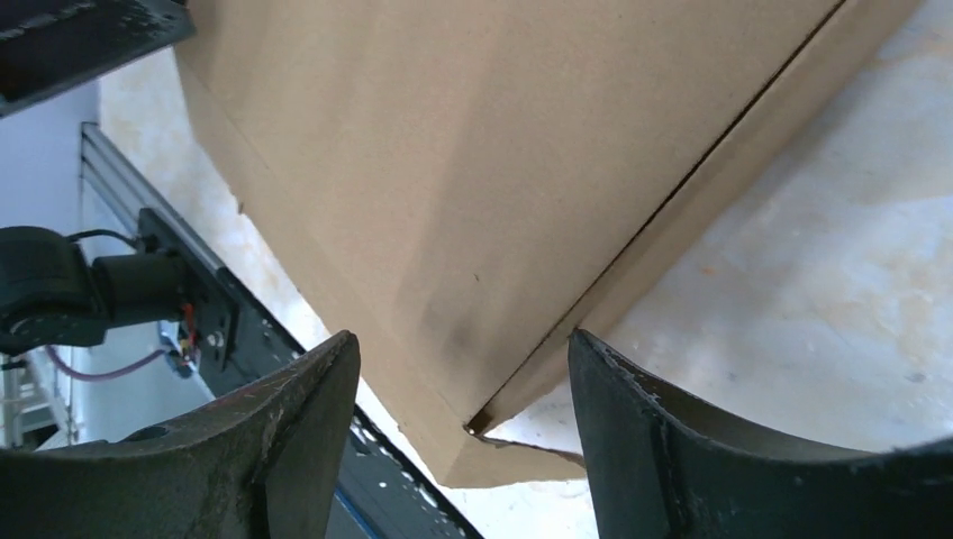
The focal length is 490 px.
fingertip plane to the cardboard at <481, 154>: 4.3 centimeters
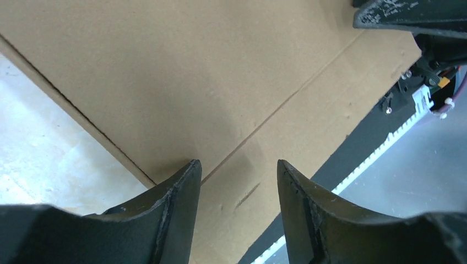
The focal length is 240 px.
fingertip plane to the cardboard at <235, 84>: 4.5 centimeters
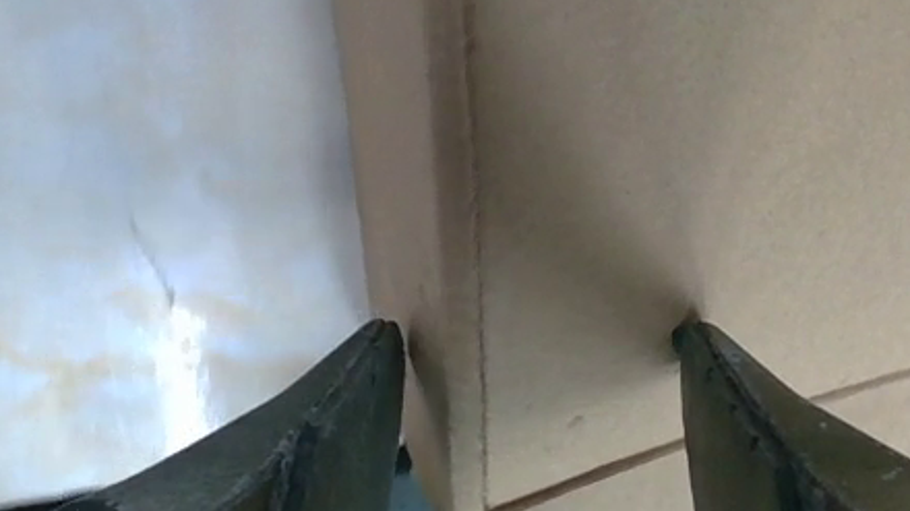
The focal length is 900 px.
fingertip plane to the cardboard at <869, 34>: 2.7 centimeters
